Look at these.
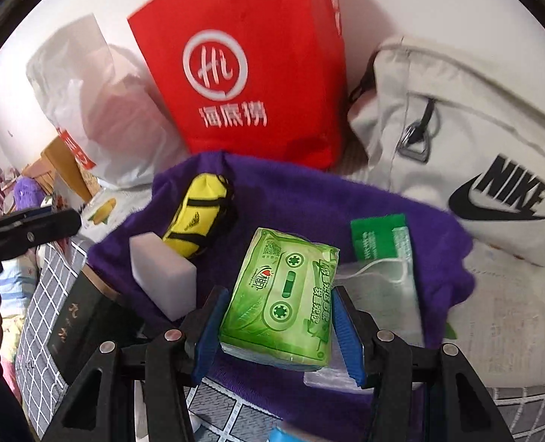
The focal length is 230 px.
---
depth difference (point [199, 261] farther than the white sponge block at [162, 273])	5.9 centimeters.
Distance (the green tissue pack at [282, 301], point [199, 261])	14.8 centimeters.
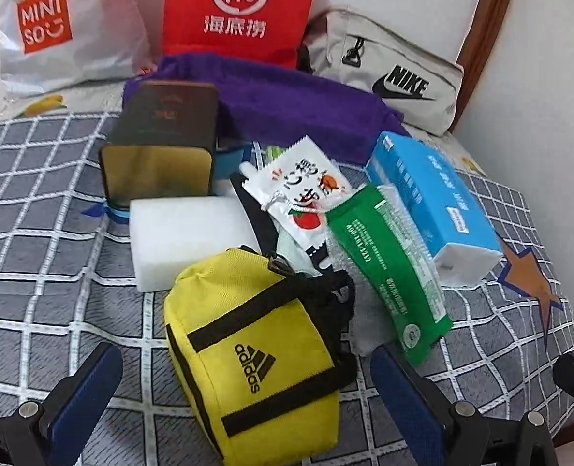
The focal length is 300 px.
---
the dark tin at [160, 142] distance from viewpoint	17.1 centimeters.
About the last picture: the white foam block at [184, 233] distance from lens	15.9 centimeters.
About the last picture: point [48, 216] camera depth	17.2 centimeters.
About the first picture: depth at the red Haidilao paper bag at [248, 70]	19.4 centimeters.
